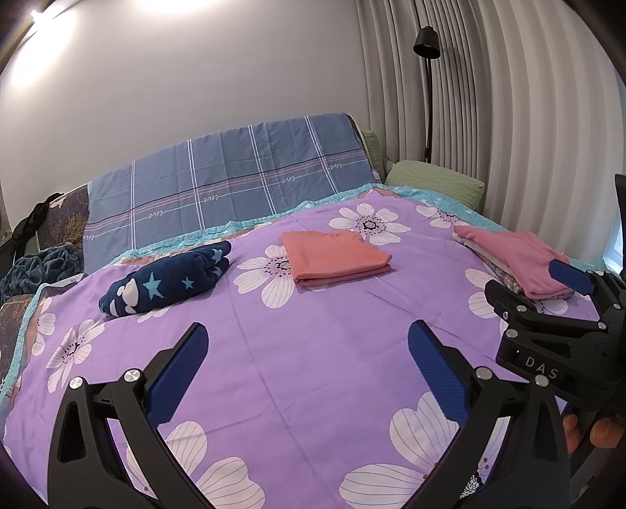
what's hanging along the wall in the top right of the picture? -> it's a pale grey curtain hanging in folds.
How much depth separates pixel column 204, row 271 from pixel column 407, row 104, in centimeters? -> by 64.4 cm
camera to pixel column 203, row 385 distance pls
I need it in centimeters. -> Close to 27.4 cm.
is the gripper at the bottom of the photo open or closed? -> it's open, with a wide gap between its two jaws.
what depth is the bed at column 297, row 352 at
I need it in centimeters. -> Roughly 31.4 cm.
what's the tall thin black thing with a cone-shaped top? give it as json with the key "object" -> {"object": "floor lamp"}
